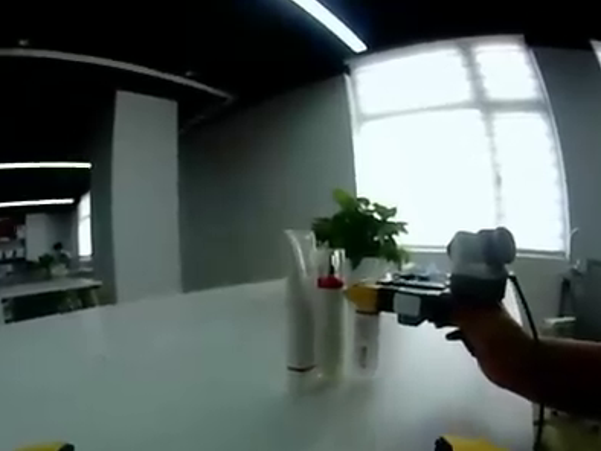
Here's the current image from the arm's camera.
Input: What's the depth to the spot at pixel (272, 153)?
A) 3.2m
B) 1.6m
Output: A)
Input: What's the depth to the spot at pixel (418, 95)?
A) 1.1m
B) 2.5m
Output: B)
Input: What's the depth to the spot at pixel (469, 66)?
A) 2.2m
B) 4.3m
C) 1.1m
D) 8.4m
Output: A)
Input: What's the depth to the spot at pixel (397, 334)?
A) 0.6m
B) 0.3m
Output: A)
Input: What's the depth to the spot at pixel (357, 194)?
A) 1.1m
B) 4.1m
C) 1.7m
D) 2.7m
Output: D)
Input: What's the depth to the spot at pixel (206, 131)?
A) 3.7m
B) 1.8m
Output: A)
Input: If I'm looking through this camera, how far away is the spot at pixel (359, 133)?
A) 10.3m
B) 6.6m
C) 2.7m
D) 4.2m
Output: C)
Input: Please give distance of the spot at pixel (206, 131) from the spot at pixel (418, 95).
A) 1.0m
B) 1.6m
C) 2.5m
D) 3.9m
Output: C)
